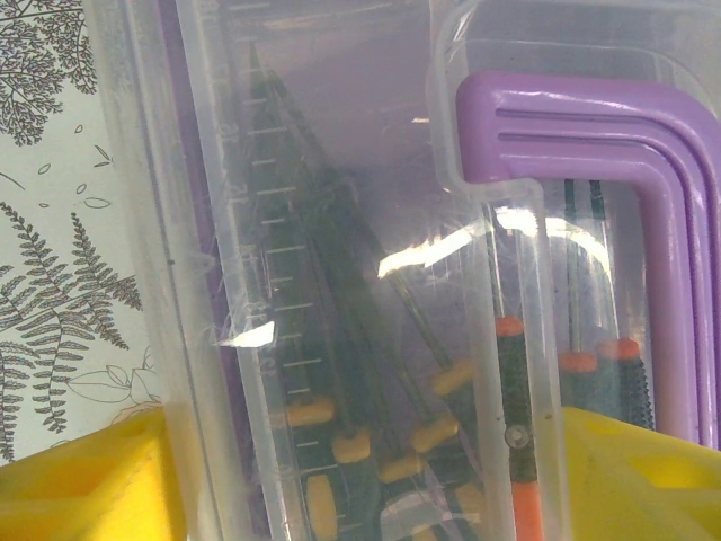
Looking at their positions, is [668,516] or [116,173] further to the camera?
[116,173]

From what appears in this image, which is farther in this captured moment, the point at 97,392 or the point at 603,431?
the point at 97,392

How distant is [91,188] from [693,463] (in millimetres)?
213

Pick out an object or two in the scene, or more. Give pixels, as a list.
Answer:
- clear lid (338,225)

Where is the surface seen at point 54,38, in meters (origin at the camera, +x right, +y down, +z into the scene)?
(-0.126, -0.094, 0.176)

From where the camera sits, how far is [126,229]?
0.186 metres

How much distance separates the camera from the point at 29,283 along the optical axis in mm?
182

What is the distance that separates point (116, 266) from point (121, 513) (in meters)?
0.142

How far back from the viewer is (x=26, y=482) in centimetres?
6.8

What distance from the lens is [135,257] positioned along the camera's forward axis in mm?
187

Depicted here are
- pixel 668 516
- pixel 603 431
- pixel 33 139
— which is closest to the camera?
pixel 668 516

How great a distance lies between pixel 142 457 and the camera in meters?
0.075

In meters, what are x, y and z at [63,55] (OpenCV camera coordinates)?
(-0.123, -0.088, 0.177)

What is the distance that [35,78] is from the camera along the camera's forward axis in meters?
0.176

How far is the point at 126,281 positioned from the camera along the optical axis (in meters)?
0.188

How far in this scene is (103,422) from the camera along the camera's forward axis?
0.630 feet

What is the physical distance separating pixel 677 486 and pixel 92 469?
9.3 centimetres

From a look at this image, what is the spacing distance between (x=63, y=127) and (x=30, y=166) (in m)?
0.020
